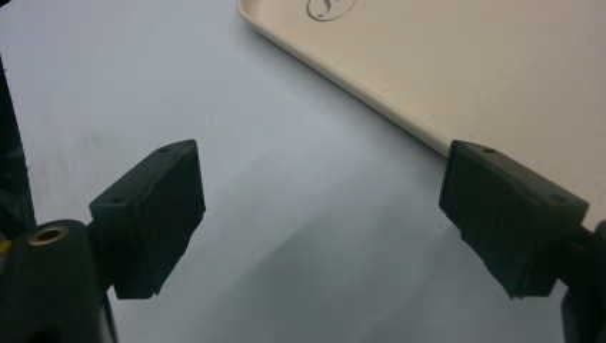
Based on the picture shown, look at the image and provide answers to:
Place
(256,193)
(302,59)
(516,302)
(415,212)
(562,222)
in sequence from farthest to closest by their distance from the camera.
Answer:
1. (302,59)
2. (256,193)
3. (415,212)
4. (516,302)
5. (562,222)

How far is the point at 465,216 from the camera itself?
85mm

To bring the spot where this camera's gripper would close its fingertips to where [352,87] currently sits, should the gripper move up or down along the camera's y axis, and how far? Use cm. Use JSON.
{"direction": "up", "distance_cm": 3.4}

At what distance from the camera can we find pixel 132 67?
0.206 metres

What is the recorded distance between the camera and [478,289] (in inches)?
3.99

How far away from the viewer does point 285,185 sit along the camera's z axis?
13.7 centimetres

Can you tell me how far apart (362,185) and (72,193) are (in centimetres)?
15.2

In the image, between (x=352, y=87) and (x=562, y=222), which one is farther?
(x=352, y=87)

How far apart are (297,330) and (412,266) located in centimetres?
4.6

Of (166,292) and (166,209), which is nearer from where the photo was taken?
(166,209)

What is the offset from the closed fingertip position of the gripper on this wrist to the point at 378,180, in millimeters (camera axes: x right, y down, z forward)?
(26, 8, 20)

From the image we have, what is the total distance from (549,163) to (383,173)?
2.29 inches

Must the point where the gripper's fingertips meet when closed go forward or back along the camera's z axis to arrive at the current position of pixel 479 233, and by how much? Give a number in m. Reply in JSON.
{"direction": "back", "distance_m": 0.028}

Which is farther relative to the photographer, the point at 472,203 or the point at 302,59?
the point at 302,59

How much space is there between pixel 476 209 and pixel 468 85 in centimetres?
7.5

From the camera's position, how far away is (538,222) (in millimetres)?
63

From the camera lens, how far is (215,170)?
14.9 centimetres

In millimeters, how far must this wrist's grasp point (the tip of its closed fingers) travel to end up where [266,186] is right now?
39

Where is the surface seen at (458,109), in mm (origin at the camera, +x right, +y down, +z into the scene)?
(65, -26, 129)

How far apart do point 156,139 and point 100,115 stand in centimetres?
5.3

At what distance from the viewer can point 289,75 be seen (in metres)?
0.167

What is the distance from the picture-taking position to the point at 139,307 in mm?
127

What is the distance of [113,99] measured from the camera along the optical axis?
0.195 meters

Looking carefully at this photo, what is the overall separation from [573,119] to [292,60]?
129 millimetres

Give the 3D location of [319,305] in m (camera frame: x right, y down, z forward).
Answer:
(0.006, 0.048, 0.111)

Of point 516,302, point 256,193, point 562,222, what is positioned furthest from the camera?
point 256,193

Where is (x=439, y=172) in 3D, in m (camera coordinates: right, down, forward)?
(0.054, 0.000, 0.123)
